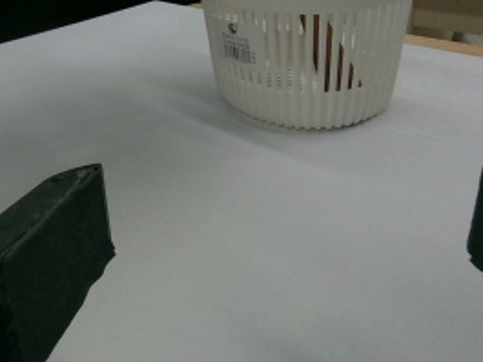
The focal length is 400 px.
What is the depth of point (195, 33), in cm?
50.0
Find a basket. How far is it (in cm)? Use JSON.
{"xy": [305, 35], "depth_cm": 23.9}
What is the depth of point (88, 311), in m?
0.17
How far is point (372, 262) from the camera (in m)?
0.18
